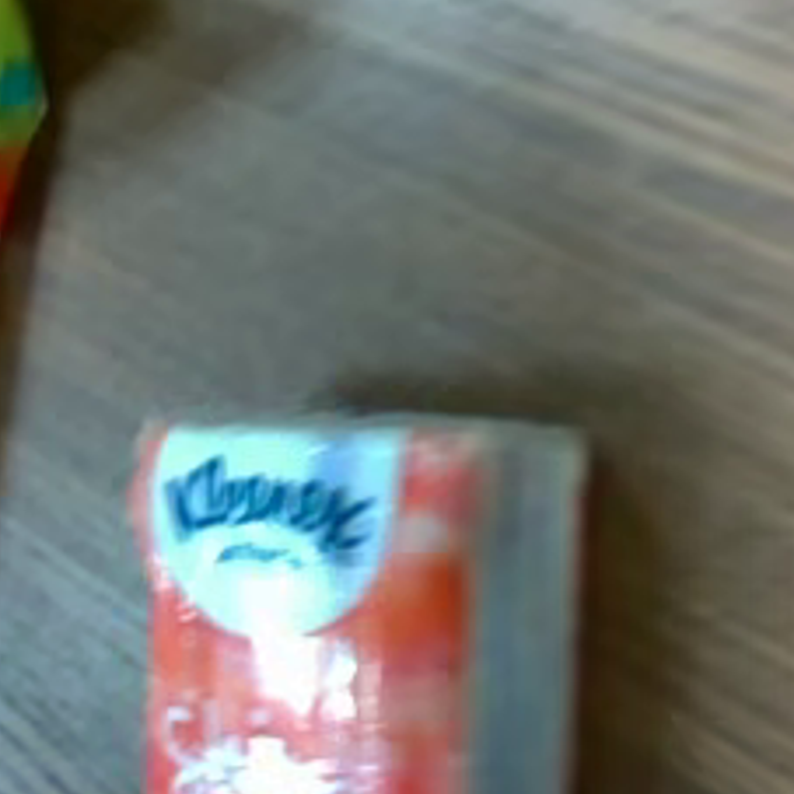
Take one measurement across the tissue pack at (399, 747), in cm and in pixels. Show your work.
Actual span: about 5.2 cm
Opposite edges: (147, 736), (573, 756)
Span in the image = sqrt((573 - 147)^2 + (756 - 736)^2) = 426 px
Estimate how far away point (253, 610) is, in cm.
12.5
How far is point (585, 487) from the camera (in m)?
0.142
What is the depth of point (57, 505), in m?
0.185
